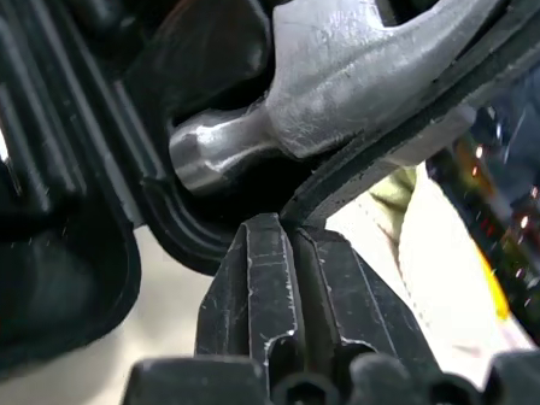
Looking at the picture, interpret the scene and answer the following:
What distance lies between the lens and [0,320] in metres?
0.108

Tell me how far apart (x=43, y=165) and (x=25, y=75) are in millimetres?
35

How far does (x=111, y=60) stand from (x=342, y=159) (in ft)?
0.334

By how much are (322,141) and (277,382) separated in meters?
0.062

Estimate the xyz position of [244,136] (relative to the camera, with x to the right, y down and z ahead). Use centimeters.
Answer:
(-0.7, -1.7, 12.5)

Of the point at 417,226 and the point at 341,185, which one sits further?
the point at 417,226

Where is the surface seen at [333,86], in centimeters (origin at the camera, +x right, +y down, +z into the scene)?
(1.3, -2.5, 10.4)

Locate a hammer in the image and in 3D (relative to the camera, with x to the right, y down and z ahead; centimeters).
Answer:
(356,68), at (1.8, -2.8, 10.1)

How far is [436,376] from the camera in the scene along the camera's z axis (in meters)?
0.060

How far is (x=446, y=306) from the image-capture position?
1.166 feet

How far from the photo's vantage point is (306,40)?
0.110m

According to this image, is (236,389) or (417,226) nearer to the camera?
(236,389)

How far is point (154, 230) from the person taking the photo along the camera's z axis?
149 millimetres

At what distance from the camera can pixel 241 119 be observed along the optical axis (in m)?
0.126

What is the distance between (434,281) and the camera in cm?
36.2

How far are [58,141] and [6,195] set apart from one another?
22 mm

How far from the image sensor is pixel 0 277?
0.377ft

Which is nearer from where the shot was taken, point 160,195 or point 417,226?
point 160,195
